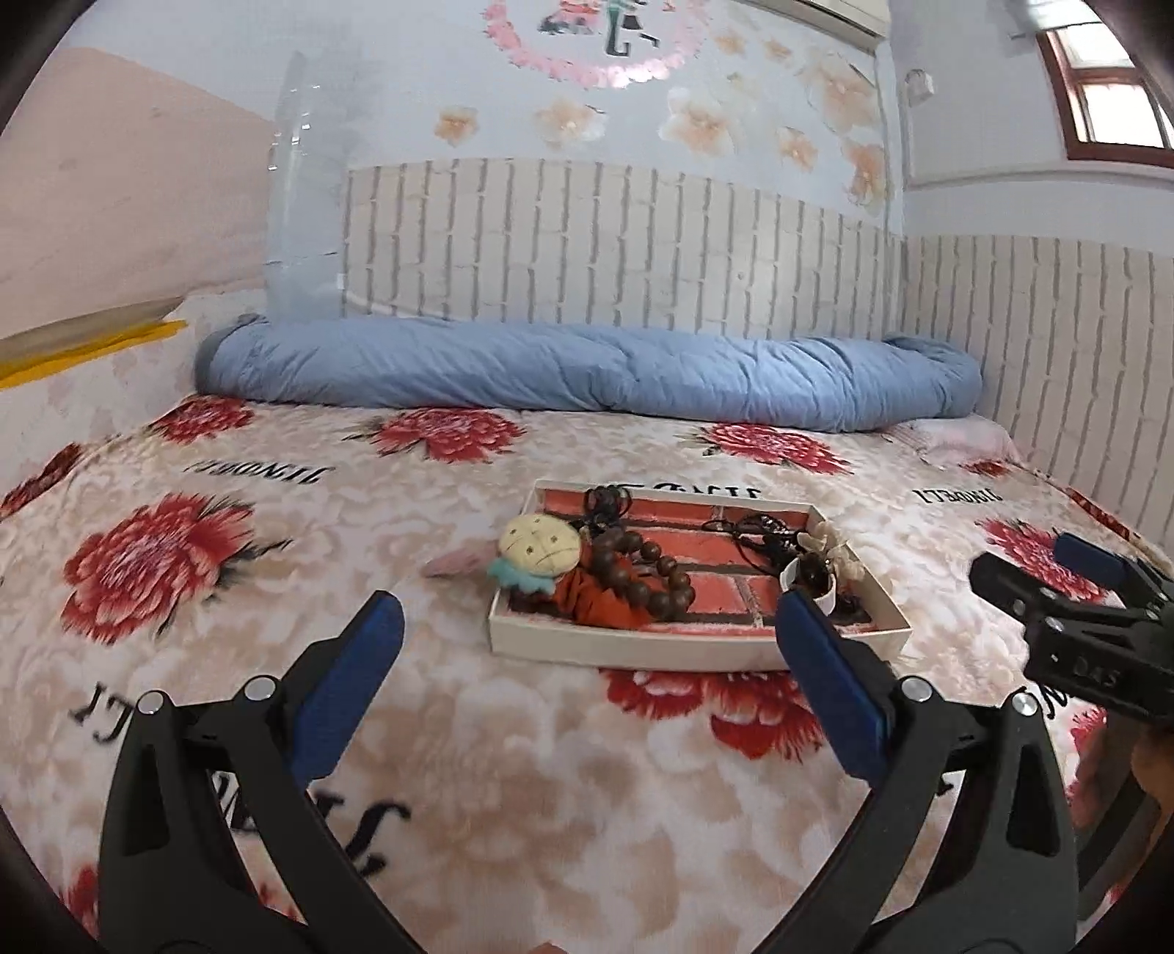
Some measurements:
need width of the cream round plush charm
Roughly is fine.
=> about 6 cm
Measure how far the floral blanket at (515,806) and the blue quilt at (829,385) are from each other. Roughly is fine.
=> about 99 cm
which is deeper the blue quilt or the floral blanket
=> the blue quilt
